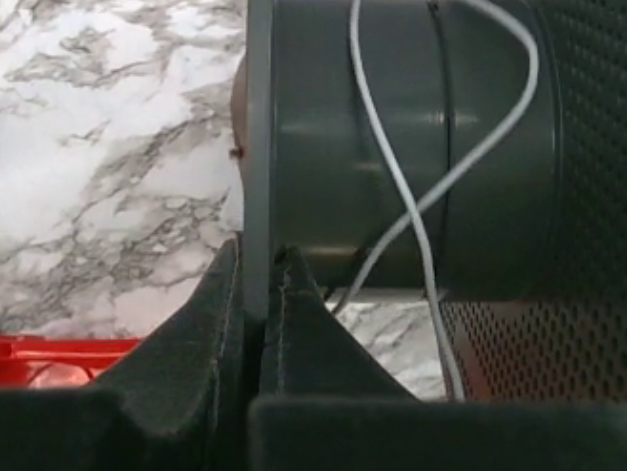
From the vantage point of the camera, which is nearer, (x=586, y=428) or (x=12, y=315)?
(x=586, y=428)

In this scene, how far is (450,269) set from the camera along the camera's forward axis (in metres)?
0.168

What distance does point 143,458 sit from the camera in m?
0.045

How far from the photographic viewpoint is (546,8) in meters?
0.158

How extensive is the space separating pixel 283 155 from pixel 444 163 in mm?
34

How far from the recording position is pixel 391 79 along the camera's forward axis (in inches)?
6.18

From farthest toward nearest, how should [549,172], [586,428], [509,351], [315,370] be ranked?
[509,351] > [549,172] > [315,370] > [586,428]

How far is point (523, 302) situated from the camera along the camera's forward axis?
0.171m

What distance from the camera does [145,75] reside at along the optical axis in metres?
0.490

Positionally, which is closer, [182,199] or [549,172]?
[549,172]

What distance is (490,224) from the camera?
159 millimetres

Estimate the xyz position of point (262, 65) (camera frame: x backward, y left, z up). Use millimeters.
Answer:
(-102, 7, 24)

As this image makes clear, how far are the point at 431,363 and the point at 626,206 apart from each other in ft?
1.212

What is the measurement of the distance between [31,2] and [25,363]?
0.806 feet

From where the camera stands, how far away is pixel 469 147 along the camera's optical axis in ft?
0.508

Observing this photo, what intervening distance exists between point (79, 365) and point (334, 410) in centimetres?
38.2

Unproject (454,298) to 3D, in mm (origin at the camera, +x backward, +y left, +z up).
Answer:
(-177, -33, -14)

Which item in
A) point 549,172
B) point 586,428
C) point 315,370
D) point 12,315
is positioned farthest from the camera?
point 12,315

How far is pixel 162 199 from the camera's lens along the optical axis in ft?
1.573

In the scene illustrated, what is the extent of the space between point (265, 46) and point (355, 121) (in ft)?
0.179

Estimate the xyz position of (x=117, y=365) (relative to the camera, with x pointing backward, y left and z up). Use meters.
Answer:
(-0.089, 0.023, -0.015)

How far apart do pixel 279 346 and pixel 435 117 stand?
7.8 cm

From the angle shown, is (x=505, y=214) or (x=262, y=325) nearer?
(x=262, y=325)
